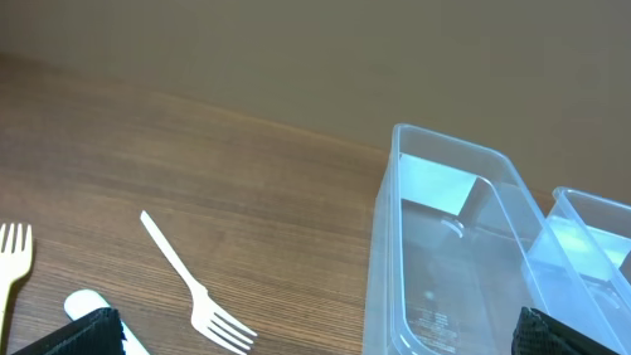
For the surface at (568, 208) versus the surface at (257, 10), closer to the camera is the surface at (568, 208).
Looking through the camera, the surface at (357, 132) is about 0.62 m away.
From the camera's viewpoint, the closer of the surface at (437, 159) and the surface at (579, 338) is the surface at (579, 338).
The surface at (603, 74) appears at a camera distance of 0.55 m.
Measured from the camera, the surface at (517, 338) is 0.09 m away.
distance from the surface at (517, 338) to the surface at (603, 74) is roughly 0.60 m
